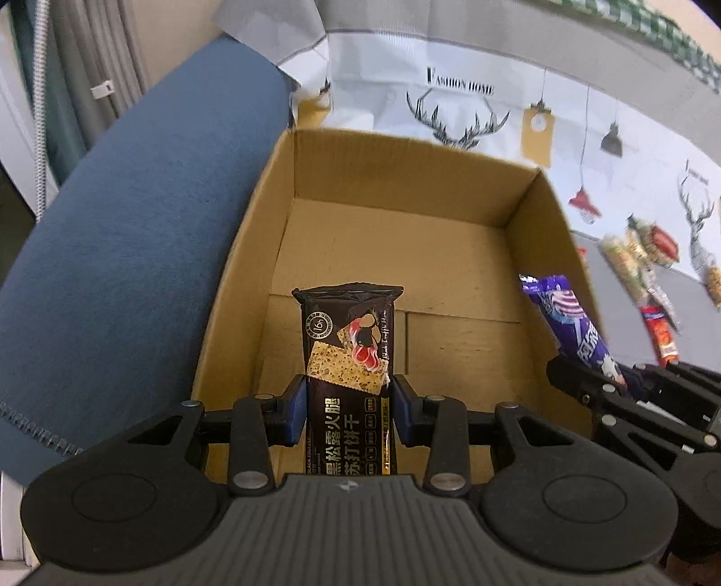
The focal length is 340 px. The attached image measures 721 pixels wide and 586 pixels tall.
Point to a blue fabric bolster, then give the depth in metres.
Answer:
(134,252), 0.193 metres

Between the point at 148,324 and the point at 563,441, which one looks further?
the point at 148,324

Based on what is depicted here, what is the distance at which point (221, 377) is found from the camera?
20.5 cm

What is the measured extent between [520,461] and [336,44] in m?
0.568

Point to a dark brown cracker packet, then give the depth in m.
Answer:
(349, 355), 0.138 m

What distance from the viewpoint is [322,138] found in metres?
0.310

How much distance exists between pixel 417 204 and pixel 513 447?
1.120 ft

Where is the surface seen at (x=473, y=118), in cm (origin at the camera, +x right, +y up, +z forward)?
(20.9, 31.2, 48.8)

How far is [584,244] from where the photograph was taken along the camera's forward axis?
429 mm

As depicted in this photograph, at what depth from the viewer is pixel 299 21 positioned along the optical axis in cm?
36.6

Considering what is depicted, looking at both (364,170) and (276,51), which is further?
(276,51)

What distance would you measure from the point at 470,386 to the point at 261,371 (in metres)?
0.188

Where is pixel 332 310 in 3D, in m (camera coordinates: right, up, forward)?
(-0.008, -0.004, 0.142)

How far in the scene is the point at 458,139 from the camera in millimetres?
498

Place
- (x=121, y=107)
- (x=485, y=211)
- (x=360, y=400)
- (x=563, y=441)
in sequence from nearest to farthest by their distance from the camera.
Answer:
1. (x=563, y=441)
2. (x=360, y=400)
3. (x=485, y=211)
4. (x=121, y=107)

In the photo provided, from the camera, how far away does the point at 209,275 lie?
234 millimetres

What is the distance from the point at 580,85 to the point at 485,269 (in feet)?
1.457

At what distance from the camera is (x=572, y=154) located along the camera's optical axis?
1.541 feet

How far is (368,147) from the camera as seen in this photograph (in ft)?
1.036
